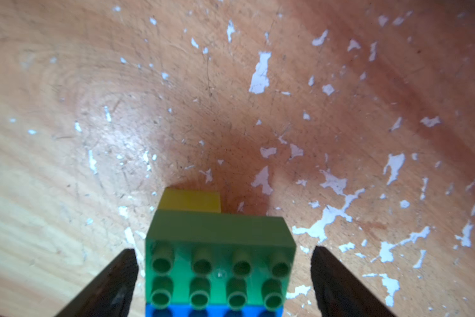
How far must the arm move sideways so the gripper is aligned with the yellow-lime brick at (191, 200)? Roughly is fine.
0.02 metres left
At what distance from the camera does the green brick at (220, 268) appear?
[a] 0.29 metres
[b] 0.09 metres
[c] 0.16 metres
[b]
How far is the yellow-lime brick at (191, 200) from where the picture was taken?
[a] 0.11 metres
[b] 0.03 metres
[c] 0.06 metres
[a]
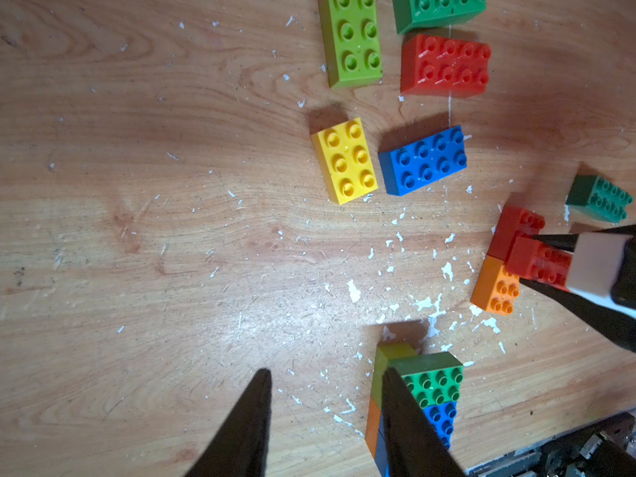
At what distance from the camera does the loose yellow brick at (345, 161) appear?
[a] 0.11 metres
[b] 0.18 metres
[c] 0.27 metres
[b]
